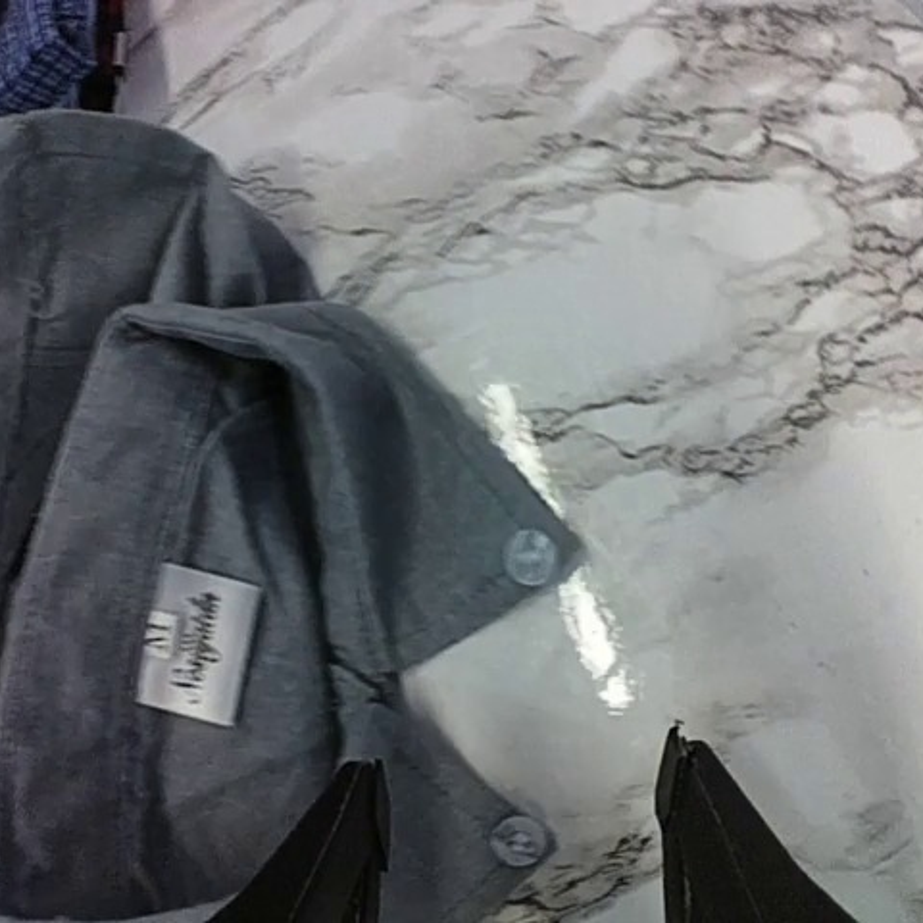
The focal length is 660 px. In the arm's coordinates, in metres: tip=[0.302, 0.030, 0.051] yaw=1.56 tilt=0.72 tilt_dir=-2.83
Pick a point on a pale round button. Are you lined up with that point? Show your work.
Pale round button: pixel (518, 841)
Going straight down, the gripper lands at: (560, 737)
Error right in the image ≈ -0.009 m
Error up in the image ≈ -0.025 m
Image right, in the arm's axes = (cos(yaw), sin(yaw)) = (cos(1.56), sin(1.56)) = (0.011, 1.000)
Image up, in the arm's axes = (-sin(yaw), cos(yaw)) = (-1.000, 0.011)
Move = error right × image right + error up × image up = -0.009 × (0.011, 1.000) + (-0.025) × (-1.000, 0.011) = (0.025, -0.009) m
Goal = tip + move = (0.302, 0.030) + (0.025, -0.009) = (0.327, 0.021) m
Length of the move = √(0.025² + (-0.009)²) = 0.027 m
Lined up (within 0.02 m)? 0.027 ≥ 0.02, so no
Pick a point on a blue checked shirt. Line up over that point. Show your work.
Blue checked shirt: pixel (39, 56)
Going straight down, the gripper lands at: (560, 737)
Error right in the image ≈ -0.163 m
Error up in the image ≈ 0.207 m
Image right, in the arm's axes = (cos(yaw), sin(yaw)) = (cos(1.56), sin(1.56)) = (0.011, 1.000)
Image up, in the arm's axes = (-sin(yaw), cos(yaw)) = (-1.000, 0.011)
Move = error right × image right + error up × image up = -0.163 × (0.011, 1.000) + 0.207 × (-1.000, 0.011) = (-0.209, -0.161) m
Goal = tip + move = (0.302, 0.030) + (-0.209, -0.161) = (0.093, -0.131) m
Length of the move = √((-0.209)² + (-0.161)²) = 0.264 m
Lined up to begin with (within 0.02 m)? 0.264 ≥ 0.02, so no
